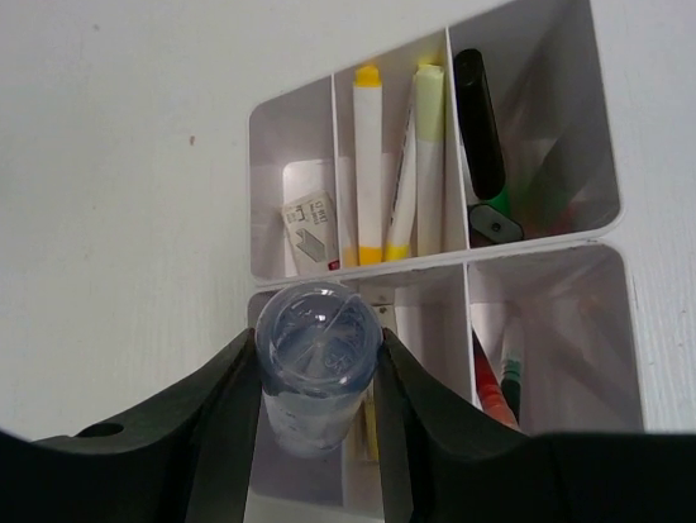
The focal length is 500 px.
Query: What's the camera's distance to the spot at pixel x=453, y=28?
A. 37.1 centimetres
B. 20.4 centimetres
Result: B.
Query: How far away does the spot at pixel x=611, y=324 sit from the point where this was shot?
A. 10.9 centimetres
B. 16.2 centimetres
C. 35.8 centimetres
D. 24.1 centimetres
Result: B.
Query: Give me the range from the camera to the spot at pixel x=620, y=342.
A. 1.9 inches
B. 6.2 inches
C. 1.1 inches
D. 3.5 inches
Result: B.
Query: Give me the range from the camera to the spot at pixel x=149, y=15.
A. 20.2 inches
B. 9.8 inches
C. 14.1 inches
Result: C.
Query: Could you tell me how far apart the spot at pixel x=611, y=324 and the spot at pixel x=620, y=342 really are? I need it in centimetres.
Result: 0.7 centimetres
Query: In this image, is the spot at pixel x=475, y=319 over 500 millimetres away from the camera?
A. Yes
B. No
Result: B.
